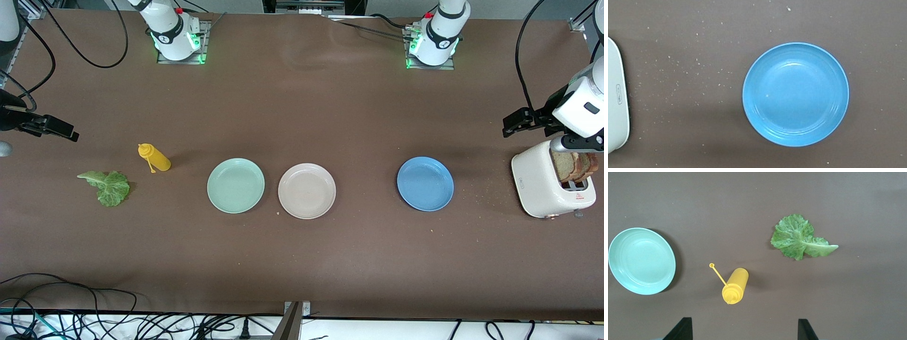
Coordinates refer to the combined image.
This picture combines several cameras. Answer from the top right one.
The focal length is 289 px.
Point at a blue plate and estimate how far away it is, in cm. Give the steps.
Position in the image: (795, 94)
Endpoints: (742, 94), (849, 94)
Span in pixels = 849 - 742 = 107 px
Real span ≈ 20.0 cm
Distance = focal length * real span / span in pixels = 289 * 20.0 / 107 = 54.0 cm
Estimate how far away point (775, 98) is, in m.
0.559
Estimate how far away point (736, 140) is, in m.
0.584
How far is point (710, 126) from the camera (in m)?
0.581
